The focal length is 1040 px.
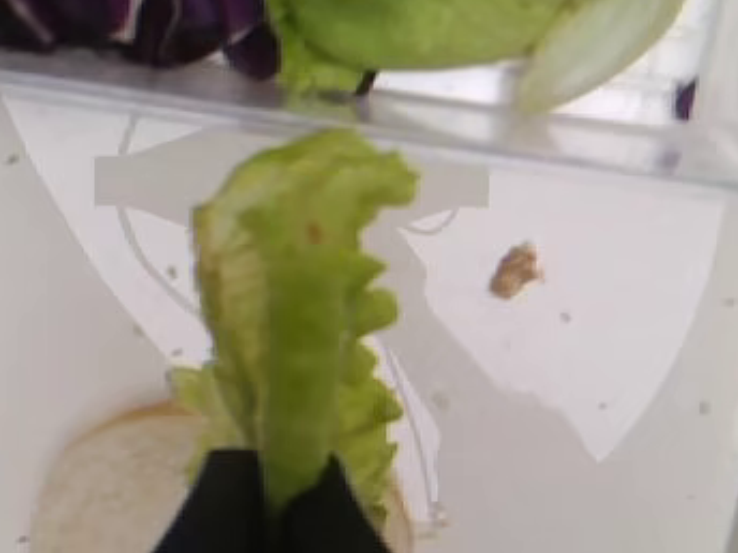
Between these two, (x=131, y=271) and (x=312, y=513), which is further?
(x=131, y=271)

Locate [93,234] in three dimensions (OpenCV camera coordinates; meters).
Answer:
(-0.062, -0.009, 0.233)

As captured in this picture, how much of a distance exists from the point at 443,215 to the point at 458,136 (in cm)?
1.8

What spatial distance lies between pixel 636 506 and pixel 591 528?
12 millimetres

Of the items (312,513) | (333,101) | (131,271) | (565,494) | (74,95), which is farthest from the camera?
(565,494)

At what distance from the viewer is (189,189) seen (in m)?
0.23

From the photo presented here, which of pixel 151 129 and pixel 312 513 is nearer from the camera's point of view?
pixel 312 513

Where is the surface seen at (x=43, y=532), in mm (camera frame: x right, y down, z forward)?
(-76, 60, 241)

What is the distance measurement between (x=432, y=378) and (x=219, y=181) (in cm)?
6.8

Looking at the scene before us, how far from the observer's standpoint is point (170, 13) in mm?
201

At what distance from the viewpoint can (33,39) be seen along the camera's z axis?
19.7cm

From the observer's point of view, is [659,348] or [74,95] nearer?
[74,95]

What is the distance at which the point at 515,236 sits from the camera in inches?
9.45

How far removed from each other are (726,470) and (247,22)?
153 mm

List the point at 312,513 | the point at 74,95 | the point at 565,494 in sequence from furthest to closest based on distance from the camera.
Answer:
the point at 565,494
the point at 74,95
the point at 312,513

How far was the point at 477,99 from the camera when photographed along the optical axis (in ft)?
0.75

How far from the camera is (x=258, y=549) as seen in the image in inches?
3.87

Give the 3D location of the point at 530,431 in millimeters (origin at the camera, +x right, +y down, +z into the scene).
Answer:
(38, 36, 252)

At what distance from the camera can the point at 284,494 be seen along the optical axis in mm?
106

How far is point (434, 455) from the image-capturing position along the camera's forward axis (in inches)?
9.92

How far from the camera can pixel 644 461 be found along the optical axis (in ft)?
0.84

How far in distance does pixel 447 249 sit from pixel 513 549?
0.251 ft

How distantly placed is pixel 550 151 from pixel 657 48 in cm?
3.1
